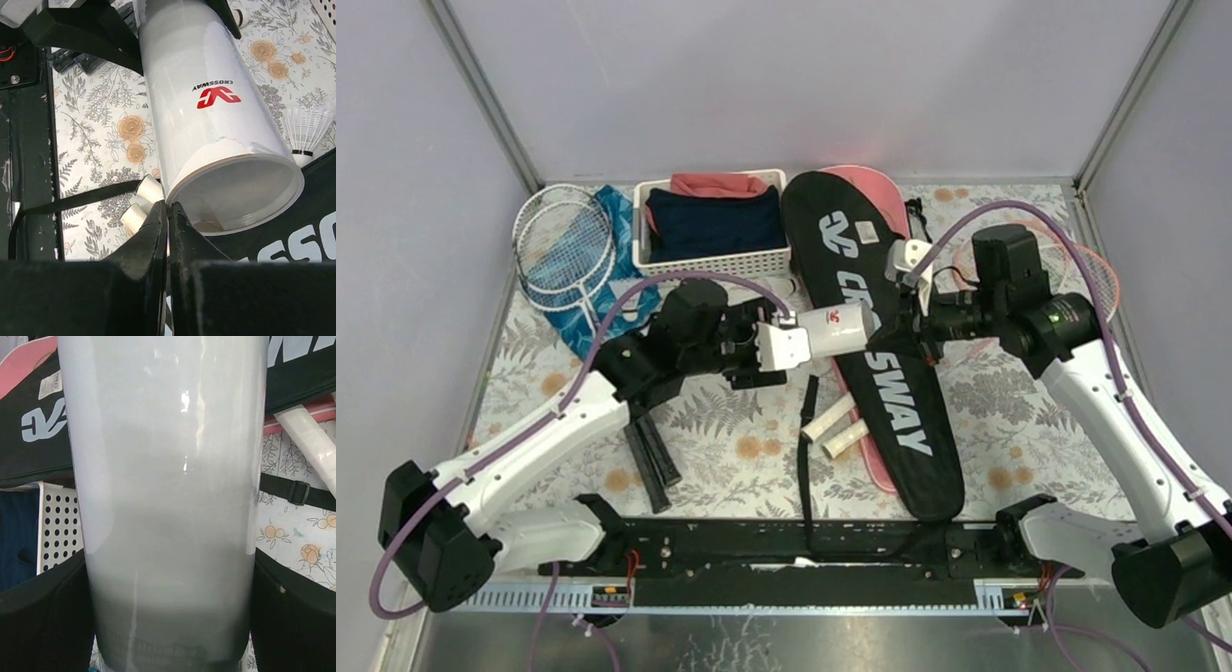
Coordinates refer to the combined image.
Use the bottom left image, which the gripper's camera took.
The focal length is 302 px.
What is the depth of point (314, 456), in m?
0.266
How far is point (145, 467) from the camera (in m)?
0.080
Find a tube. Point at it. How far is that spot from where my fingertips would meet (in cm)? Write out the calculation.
Where the fingertips would meet: at (174, 545), depth ≈ 14.9 cm
Tube: at (168, 476), depth ≈ 8.0 cm
Forward = object depth - fingertip depth = 8.0 - 14.9 = -6.9 cm
Right of the fingertips ≈ -0.1 cm
Down from the fingertips ≈ -2.7 cm
Distance = √(forward² + right² + down²) = √((-6.9)² + (-0.1)² + (-2.7)²) = 7.4 cm
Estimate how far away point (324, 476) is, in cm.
26.1
